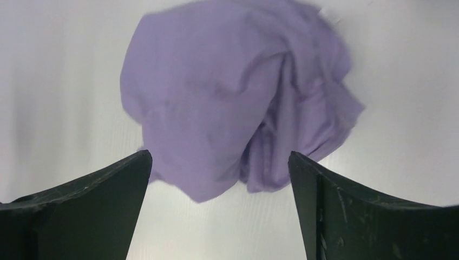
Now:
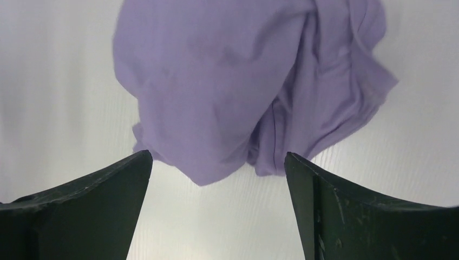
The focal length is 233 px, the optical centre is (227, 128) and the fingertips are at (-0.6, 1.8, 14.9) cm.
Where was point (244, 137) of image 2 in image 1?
[235, 158]
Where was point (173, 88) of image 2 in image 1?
[172, 117]
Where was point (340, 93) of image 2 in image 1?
[318, 117]
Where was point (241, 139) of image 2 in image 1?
[233, 160]
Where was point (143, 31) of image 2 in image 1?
[147, 69]
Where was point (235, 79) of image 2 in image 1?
[225, 109]
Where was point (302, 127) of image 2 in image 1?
[288, 147]
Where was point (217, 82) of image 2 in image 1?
[210, 111]
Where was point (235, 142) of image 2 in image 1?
[227, 163]
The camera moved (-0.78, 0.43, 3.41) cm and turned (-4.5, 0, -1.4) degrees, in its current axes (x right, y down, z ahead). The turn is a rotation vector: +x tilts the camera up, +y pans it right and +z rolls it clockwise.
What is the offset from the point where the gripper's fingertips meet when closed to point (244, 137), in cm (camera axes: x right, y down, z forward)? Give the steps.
Same point in image 1: (235, 158)
Lens distortion: small, but the shift is too small to rely on once the turn is undone
Depth by eye ~ 22.6 cm
Right of the camera = (x - centre x) * depth / focal length = (244 - 227) * 22.6 / 233 = 1.6 cm
Down from the camera = (y - centre y) * depth / focal length = (137 - 128) * 22.6 / 233 = 0.9 cm
From the fingertips = (right, down, depth) - fingertips = (1.6, 0.9, 22.6) - (-0.6, 1.8, 14.9) = (2.2, -0.9, 7.7) cm
Between the fingers? no
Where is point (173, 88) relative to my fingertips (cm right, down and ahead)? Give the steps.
Same point in image 1: (172, 117)
Lens distortion: small
With the camera's turn undone = (172, 117) rotated by (4.5, 0, 1.4) degrees = (172, 97)
Shift in y = 97 - 88 = 9 px, too small to triangulate
Depth by eye ~ 22.0 cm
Right of the camera = (x - centre x) * depth / focal length = (173 - 227) * 22.0 / 233 = -5.1 cm
Down from the camera = (y - centre y) * depth / focal length = (88 - 128) * 22.0 / 233 = -3.8 cm
From the fingertips = (right, down, depth) - fingertips = (-5.1, -3.8, 22.0) - (-0.6, 1.8, 14.9) = (-4.5, -5.6, 7.1) cm
Between the fingers? no
